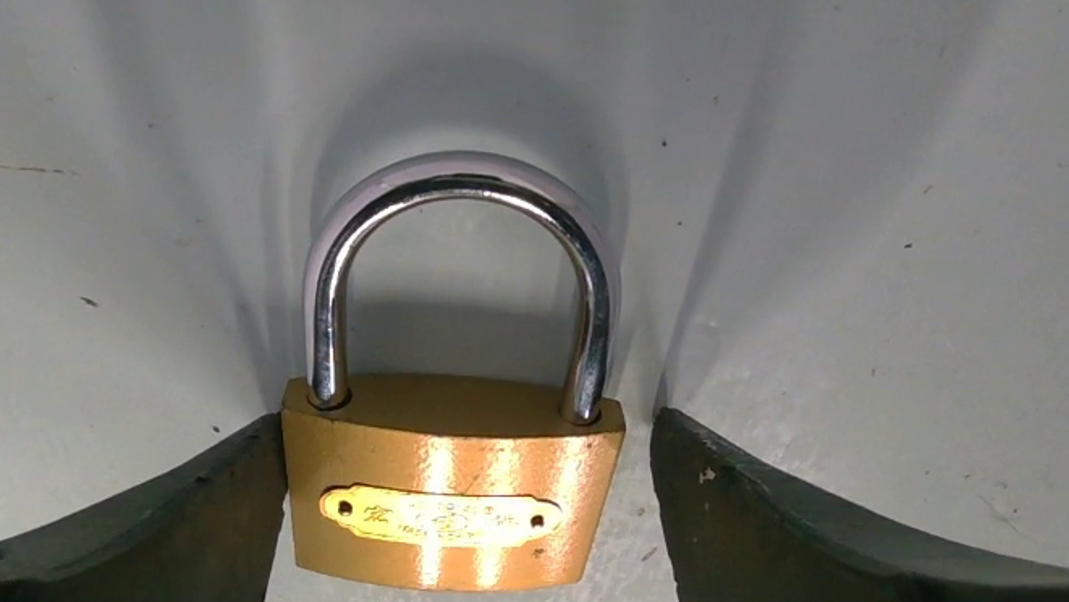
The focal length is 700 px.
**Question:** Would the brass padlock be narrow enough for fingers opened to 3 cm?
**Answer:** Nope

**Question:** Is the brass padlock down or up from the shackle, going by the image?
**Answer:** down

